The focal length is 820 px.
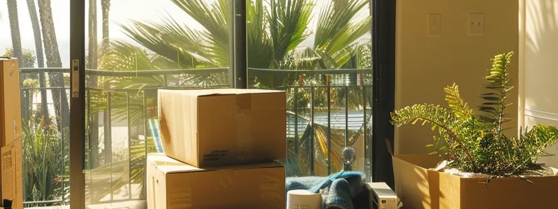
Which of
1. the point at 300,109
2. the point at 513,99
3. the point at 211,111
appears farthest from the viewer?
the point at 513,99

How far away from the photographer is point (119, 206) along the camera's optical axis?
3951 millimetres

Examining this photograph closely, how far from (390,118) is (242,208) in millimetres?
1390

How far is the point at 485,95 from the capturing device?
11.6 ft

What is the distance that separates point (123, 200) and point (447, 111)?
1.59 metres

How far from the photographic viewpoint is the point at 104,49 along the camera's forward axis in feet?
12.7

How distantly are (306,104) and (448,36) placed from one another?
0.79 metres

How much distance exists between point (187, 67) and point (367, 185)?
3.39 ft

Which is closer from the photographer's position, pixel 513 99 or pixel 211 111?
pixel 211 111

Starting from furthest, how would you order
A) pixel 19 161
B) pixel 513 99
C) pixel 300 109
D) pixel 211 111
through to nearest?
1. pixel 513 99
2. pixel 300 109
3. pixel 19 161
4. pixel 211 111

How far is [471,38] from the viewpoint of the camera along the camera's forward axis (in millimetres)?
4210

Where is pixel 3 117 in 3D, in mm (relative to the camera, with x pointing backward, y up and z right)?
(-3169, -49, -1064)

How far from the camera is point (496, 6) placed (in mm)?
4236

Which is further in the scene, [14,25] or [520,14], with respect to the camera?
[520,14]

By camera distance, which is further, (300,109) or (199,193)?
(300,109)

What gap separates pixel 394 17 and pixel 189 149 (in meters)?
1.57

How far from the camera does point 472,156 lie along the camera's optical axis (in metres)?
3.35

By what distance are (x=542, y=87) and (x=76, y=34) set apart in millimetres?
2750

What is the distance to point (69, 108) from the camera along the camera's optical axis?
3846 millimetres

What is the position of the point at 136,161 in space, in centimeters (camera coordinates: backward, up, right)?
(-397, -28, -69)

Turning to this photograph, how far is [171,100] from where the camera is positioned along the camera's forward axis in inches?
126

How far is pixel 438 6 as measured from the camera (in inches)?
164

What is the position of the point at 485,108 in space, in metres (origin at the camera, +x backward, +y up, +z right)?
(-3.51, -0.02, 0.87)
